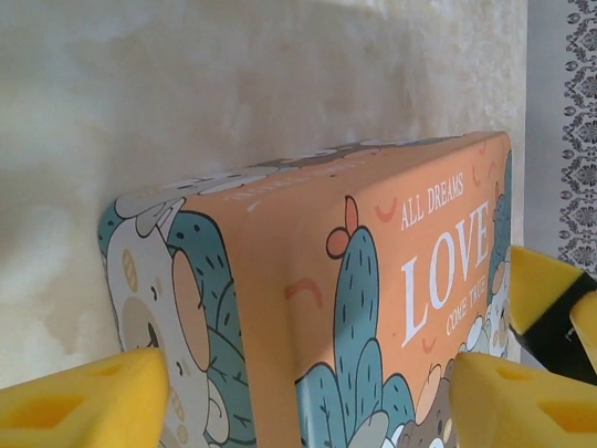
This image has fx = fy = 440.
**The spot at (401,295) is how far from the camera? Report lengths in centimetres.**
about 11.8 cm

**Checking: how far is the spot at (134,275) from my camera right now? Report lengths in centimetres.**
about 11.6 cm

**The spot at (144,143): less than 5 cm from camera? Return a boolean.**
false

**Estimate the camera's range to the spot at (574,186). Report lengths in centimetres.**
about 60.4 cm

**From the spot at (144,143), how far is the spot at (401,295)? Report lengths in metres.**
about 0.089 m

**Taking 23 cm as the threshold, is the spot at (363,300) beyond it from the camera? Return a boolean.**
false

